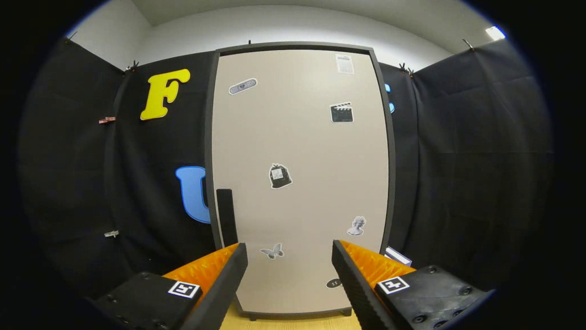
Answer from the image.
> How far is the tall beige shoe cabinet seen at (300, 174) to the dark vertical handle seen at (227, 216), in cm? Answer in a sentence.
I'd say 16.4 cm.
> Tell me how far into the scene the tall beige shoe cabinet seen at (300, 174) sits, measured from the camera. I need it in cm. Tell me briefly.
About 33.5 cm from the camera.
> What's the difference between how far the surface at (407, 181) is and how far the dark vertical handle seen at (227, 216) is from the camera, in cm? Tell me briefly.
Estimated 61.7 cm.
